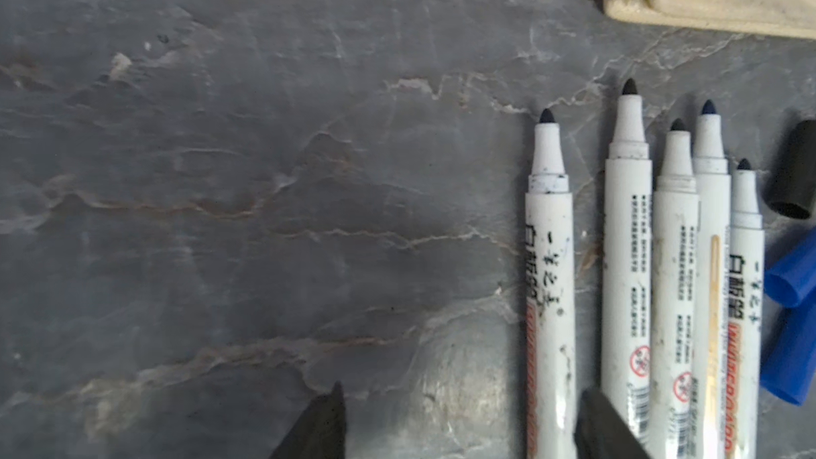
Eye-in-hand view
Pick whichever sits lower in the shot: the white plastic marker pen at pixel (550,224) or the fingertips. the fingertips
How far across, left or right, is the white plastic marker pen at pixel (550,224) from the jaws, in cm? right by 3.0 cm
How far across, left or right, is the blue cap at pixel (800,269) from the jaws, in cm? right by 12.8 cm
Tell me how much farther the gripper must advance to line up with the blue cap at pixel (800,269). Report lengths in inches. 2.7 in
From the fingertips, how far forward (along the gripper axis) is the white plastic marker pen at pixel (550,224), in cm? 4.7 cm
